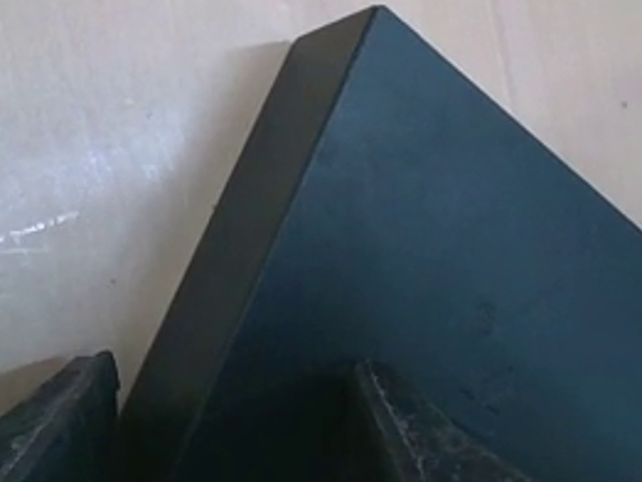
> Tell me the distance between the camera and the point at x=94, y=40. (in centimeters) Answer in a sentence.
From where the picture was taken, the point at x=94, y=40 is about 15.3 cm away.
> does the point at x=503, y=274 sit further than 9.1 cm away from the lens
yep
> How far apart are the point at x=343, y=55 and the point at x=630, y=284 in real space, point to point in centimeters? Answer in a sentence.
The 3D distance between the point at x=343, y=55 and the point at x=630, y=284 comes to 7.2 cm.
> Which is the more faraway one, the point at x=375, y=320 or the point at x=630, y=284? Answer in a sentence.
Looking at the point at x=375, y=320 and the point at x=630, y=284, the one further back is the point at x=630, y=284.
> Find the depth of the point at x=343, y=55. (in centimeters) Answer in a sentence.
Relative to the camera, the point at x=343, y=55 sits at a depth of 15.3 cm.
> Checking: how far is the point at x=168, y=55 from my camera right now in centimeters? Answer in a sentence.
The point at x=168, y=55 sits 16.0 cm from the camera.
